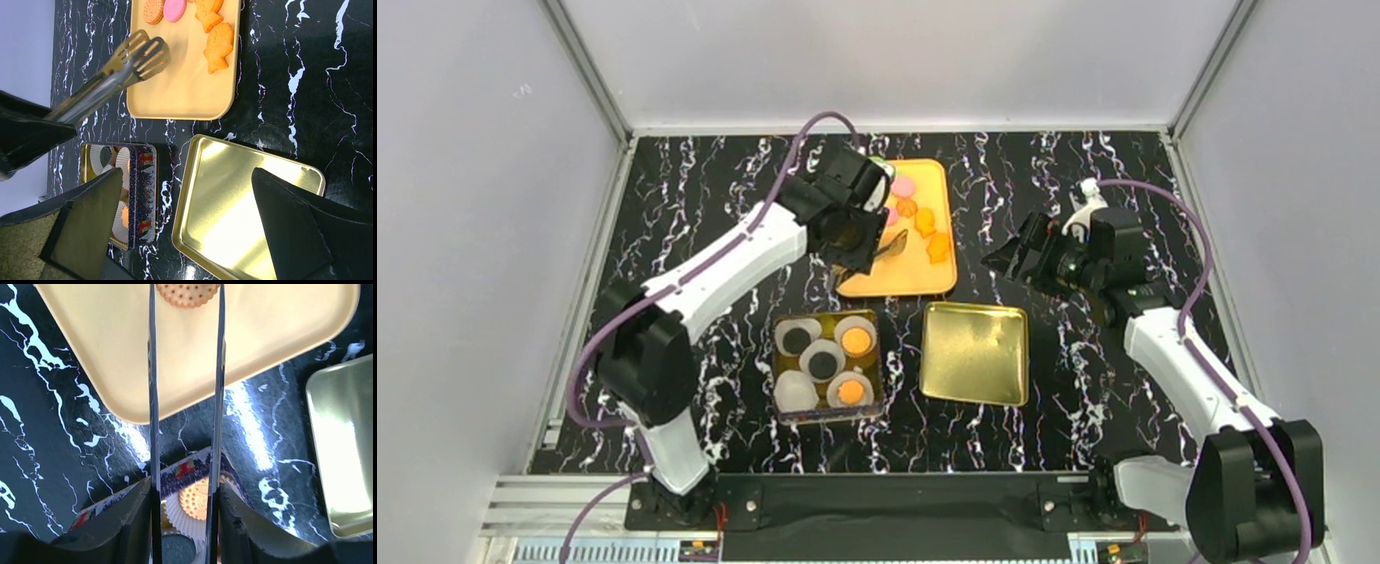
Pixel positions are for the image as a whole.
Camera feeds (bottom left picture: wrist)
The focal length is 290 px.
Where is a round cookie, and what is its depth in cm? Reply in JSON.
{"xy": [186, 286], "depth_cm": 21.2}
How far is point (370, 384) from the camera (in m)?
0.26
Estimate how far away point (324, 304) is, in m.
0.23
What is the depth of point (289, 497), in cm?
29.8
